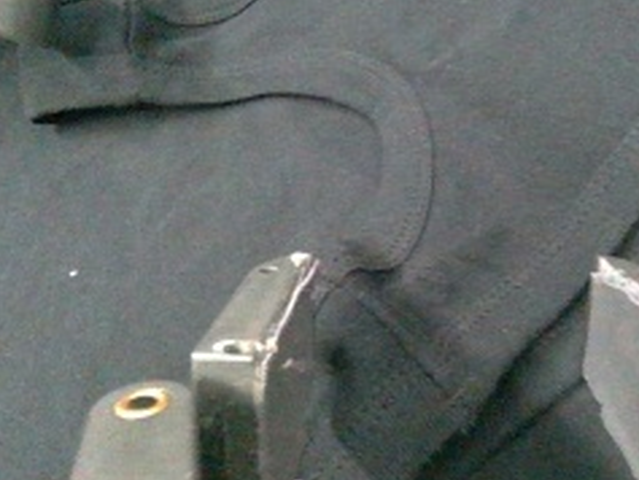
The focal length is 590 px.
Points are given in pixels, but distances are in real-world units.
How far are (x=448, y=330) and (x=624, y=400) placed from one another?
5.7 cm

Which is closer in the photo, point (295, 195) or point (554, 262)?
point (554, 262)

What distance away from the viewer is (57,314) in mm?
188

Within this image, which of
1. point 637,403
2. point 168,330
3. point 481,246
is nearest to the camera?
point 637,403

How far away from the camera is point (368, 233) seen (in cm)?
16.3

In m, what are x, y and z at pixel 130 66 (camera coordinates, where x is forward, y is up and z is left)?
(0.231, 0.065, 0.070)

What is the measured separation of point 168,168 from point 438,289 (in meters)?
0.11

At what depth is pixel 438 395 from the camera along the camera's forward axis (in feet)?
0.42

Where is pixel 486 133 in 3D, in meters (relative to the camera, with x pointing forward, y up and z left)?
(0.159, 0.030, -0.047)

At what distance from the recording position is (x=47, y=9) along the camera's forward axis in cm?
18.0

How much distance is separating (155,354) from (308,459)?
2.51 inches

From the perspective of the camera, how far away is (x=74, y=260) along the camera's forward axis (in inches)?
7.79

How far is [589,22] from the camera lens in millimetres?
157

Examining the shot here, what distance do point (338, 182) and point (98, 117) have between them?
0.11 metres

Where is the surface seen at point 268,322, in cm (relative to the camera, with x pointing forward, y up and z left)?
(8.1, -1.1, 0.7)

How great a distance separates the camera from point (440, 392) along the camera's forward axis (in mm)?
130

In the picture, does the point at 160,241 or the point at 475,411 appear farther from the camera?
the point at 160,241

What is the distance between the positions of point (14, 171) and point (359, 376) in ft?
0.54

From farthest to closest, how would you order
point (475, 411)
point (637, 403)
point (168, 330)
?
point (168, 330)
point (475, 411)
point (637, 403)

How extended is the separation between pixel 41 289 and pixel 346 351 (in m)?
0.11

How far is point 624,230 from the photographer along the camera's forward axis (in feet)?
0.39

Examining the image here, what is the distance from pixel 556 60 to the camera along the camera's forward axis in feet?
0.51
